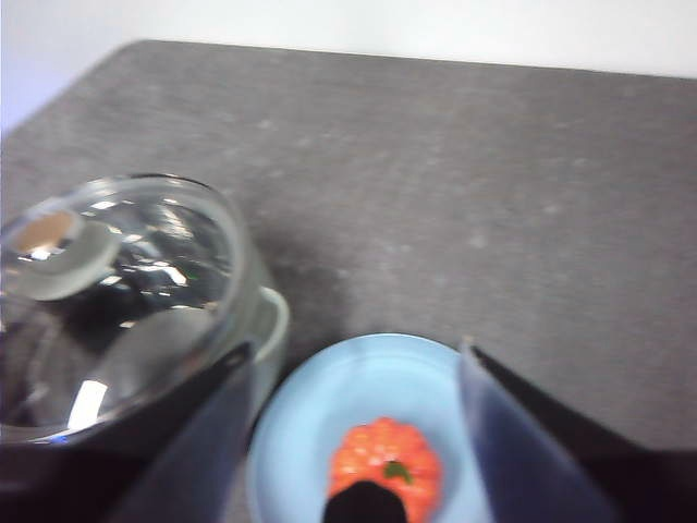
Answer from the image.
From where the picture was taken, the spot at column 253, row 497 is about 14.0 inches away.
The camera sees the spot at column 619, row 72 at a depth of 25.9 inches.
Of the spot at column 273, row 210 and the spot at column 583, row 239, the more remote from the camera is the spot at column 273, row 210.
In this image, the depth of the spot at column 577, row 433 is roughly 3.3 inches.
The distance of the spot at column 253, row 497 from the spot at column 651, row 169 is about 20.1 inches.
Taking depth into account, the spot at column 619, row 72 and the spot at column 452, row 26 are 9.2 inches apart.
